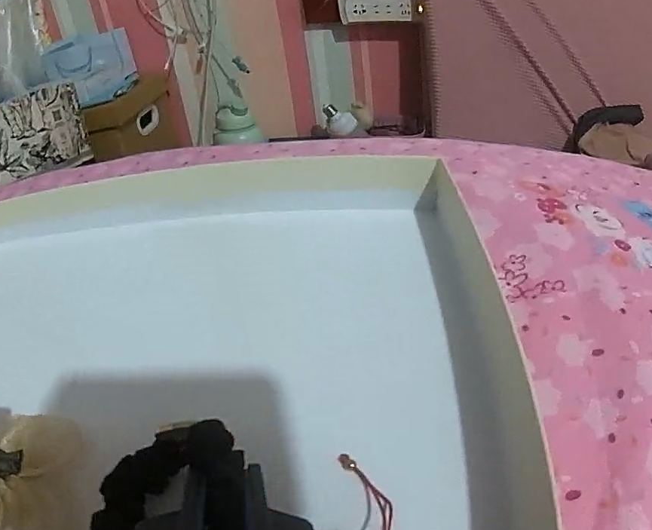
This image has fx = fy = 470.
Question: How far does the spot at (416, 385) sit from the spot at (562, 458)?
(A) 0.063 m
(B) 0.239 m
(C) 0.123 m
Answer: (A) 0.063 m

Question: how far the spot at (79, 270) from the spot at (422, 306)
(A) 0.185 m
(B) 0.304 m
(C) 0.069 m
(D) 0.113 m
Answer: (A) 0.185 m

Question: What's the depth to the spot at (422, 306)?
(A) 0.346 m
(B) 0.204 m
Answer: (B) 0.204 m

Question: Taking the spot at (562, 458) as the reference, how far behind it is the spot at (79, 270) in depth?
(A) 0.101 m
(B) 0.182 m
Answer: (A) 0.101 m

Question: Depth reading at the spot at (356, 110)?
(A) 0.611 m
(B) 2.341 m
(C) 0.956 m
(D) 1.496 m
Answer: (C) 0.956 m

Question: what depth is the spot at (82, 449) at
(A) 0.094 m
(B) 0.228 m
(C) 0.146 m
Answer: (C) 0.146 m

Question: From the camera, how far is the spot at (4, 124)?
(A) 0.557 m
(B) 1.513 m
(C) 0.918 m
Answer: (A) 0.557 m

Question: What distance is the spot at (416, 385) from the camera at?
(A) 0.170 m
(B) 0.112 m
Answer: (A) 0.170 m

